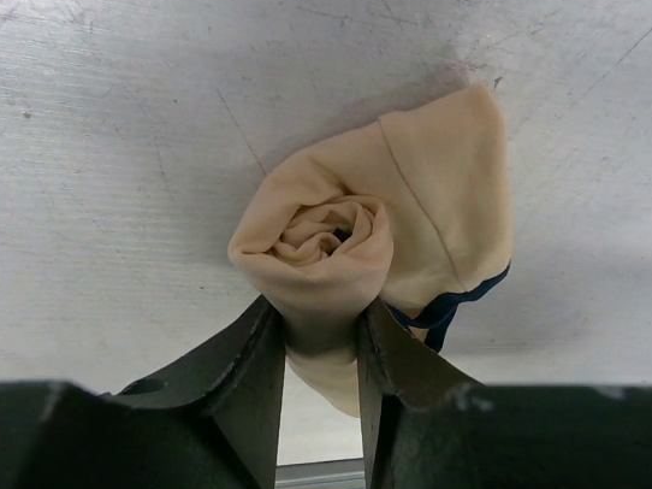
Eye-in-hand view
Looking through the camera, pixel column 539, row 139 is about 12.9 centimeters away.
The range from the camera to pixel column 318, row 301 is 11.9 centimeters.
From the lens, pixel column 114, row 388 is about 19.5 centimeters away.
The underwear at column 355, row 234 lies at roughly 12.1 centimeters from the camera.
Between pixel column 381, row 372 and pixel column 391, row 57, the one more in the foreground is pixel column 381, row 372.
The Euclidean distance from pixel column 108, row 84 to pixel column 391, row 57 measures 6.1 centimeters.
